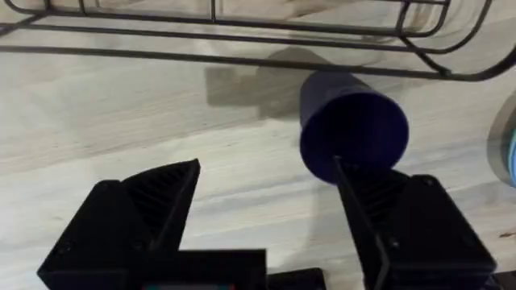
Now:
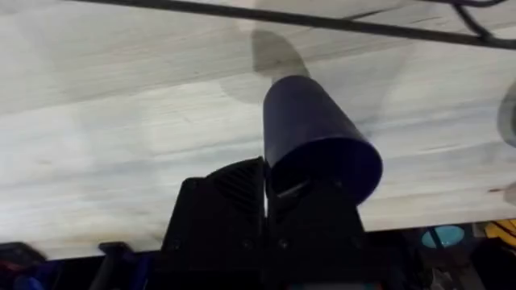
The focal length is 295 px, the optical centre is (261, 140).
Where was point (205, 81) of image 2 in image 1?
[213, 132]
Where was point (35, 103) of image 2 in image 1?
[59, 158]
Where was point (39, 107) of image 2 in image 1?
[61, 161]
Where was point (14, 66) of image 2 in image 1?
[46, 124]
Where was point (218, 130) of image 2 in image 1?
[225, 178]
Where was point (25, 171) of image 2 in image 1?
[37, 228]
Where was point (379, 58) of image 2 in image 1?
hidden
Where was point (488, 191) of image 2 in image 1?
[500, 236]
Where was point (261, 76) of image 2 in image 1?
[264, 125]
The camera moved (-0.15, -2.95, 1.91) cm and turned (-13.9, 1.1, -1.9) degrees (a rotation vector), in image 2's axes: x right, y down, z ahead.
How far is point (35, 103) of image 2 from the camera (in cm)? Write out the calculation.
Same point in image 1: (59, 158)
Lens distortion: small
Corrected for the turn = (59, 158) rotated by (13.9, -1.1, 1.9) degrees = (48, 78)
Shift in y = 78 - 103 = -25 px
Pixels from centre = 78 - 140 = -62 px
Depth = (focal length × move down - pixels from centre × move ahead) / shift = (295 × (-2.95) - (-62) × 1.91) / (-25) = (-870.25 - (-118.42)) / (-25) = -751.83 / (-25) = 30.1 cm
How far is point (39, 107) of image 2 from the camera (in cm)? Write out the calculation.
Same point in image 1: (61, 161)
Lens distortion: small
Corrected for the turn = (61, 161) rotated by (13.9, -1.1, 1.9) degrees = (50, 82)
Shift in y = 82 - 107 = -25 px
Pixels from centre = 82 - 140 = -58 px
Depth = (focal length × move down - pixels from centre × move ahead) / shift = (295 × (-2.95) - (-58) × 1.91) / (-25) = (-870.25 - (-110.78)) / (-25) = -759.47 / (-25) = 30.4 cm
